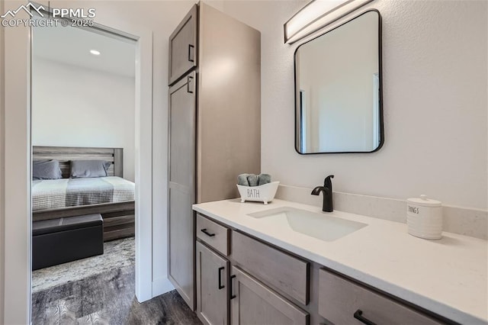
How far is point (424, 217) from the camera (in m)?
0.757
